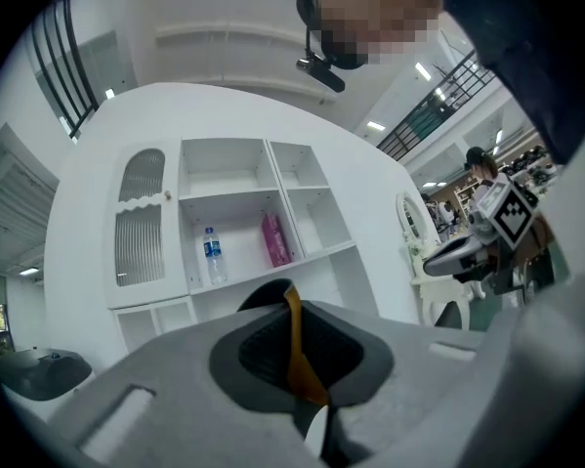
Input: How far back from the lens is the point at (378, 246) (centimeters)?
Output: roughly 103.0 cm
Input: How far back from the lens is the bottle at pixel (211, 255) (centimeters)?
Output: roughly 53.3 cm
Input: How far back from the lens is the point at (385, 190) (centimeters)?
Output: roughly 133.8 cm
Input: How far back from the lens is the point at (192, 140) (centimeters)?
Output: roughly 52.5 cm
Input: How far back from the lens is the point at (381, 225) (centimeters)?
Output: roughly 112.4 cm
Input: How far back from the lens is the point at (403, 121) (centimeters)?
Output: roughly 306.6 cm
